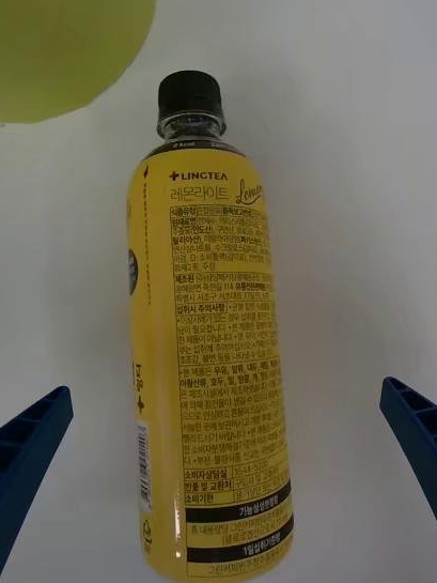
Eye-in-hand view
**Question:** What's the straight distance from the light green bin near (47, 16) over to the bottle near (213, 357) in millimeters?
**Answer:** 157 mm

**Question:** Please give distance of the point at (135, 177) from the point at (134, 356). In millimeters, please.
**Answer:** 75 mm

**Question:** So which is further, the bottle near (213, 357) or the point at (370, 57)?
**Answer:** the point at (370, 57)

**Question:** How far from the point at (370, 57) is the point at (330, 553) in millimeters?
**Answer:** 258 mm

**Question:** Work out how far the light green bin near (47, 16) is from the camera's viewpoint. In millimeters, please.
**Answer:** 171 mm

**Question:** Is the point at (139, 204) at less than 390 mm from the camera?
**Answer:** yes

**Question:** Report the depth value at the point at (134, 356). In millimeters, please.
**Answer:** 172 mm

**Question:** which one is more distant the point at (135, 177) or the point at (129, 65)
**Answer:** the point at (129, 65)

